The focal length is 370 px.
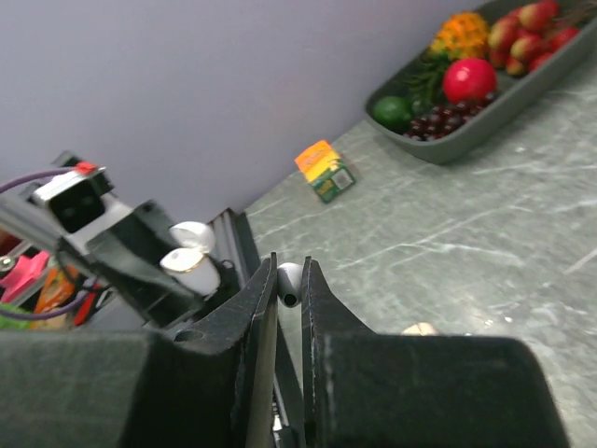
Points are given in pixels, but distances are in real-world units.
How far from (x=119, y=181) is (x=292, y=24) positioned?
1.517ft

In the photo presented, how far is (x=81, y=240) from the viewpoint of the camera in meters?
0.323

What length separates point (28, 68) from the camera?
60.8 centimetres

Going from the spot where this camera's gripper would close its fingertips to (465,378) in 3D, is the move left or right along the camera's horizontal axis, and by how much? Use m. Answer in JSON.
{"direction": "right", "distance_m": 0.019}

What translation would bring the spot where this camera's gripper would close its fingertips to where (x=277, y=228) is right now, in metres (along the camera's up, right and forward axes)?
(0.006, -0.049, 0.567)

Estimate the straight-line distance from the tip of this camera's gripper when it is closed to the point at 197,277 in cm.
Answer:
14.3

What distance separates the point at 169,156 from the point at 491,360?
0.790 metres

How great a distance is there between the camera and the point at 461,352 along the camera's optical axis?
0.032 metres

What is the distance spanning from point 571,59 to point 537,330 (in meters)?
0.405

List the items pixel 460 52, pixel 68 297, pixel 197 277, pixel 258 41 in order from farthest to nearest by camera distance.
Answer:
pixel 68 297 → pixel 258 41 → pixel 460 52 → pixel 197 277

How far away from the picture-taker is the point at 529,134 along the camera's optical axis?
0.524 meters

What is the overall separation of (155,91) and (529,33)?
0.637 m

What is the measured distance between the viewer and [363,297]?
508 millimetres

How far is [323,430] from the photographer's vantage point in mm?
30

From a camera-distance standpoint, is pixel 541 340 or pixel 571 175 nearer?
pixel 541 340

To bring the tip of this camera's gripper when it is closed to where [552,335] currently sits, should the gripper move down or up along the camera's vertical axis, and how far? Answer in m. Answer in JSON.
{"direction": "down", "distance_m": 0.094}

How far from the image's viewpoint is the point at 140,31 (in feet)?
2.035

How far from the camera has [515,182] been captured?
1.604ft

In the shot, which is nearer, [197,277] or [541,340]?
[197,277]

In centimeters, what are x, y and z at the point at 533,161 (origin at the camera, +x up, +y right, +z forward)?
(8.1, 30.9, 49.2)

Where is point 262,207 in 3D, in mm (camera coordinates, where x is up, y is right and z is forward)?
(31, -92, 789)

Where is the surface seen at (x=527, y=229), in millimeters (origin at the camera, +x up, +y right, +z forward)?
(-9, 269, 440)

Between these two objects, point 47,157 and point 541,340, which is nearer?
point 541,340

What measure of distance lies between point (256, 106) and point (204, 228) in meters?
0.532

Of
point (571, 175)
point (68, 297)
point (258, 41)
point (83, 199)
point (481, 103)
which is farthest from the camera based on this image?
point (68, 297)

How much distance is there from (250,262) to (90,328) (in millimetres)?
477

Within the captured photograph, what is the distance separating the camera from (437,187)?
557 millimetres
